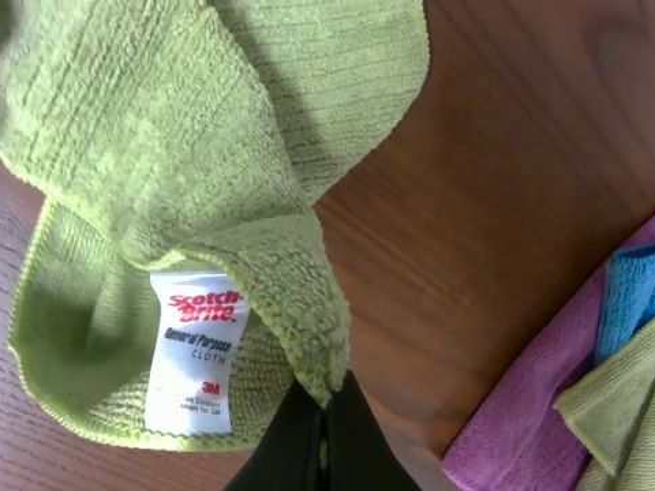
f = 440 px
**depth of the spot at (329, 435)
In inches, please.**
about 2.6in

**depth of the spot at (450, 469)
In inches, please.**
about 9.9in

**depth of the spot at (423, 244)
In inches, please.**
about 9.3in

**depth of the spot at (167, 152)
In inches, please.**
about 6.3in

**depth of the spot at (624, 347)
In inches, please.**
about 10.4in

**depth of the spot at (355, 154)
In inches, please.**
about 8.2in

